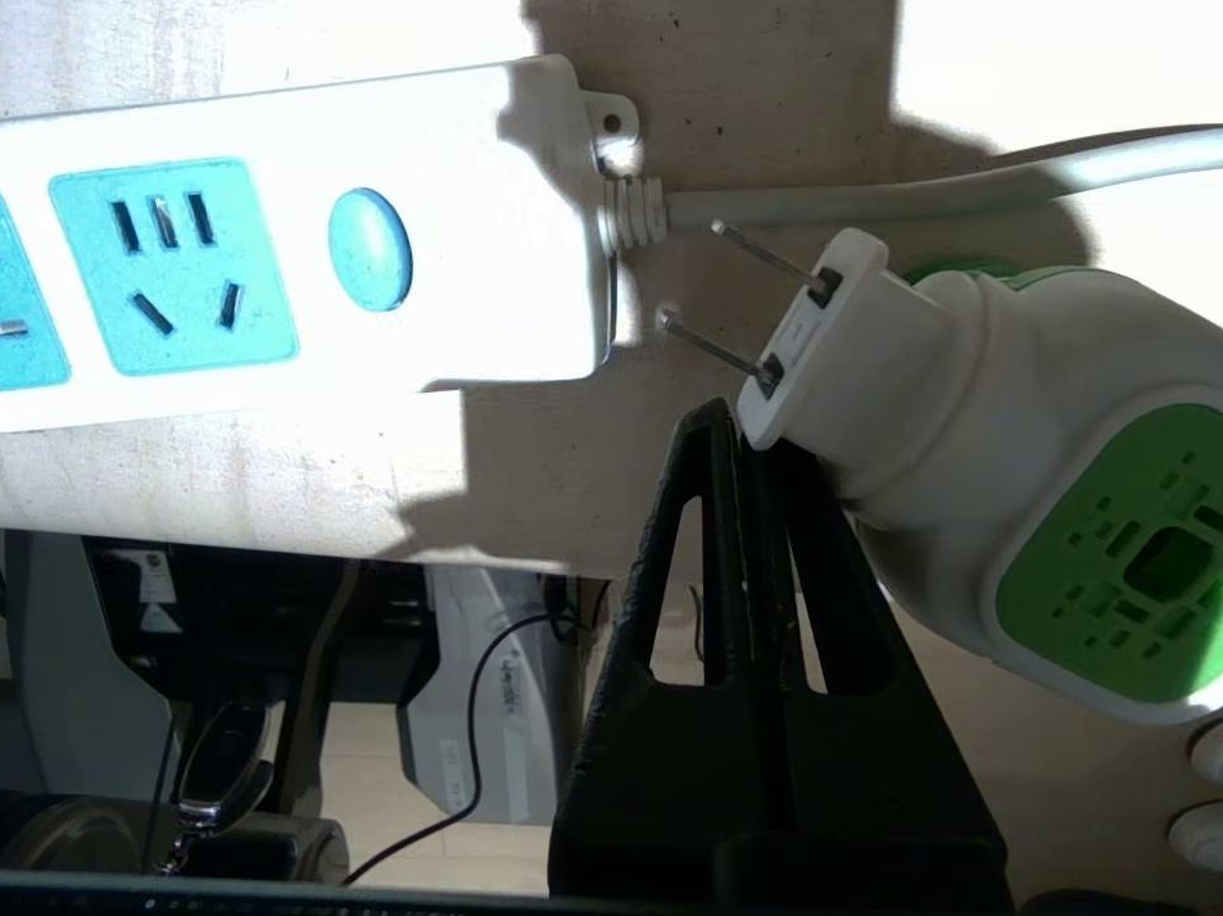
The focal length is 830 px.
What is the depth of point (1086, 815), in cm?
123.2
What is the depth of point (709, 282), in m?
0.171
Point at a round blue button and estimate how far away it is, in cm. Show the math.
Pixel: (370, 248)
Endpoints: (357, 188), (381, 309)
Apparent span = √((381 − 357)² + (309 − 188)²) = 123 px
Physical span ≈ 2.0 cm
Depth = focal length × physical span ÷ apparent span = 830 × 2.0 ÷ 123 = 13.5 cm
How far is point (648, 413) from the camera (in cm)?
18.8
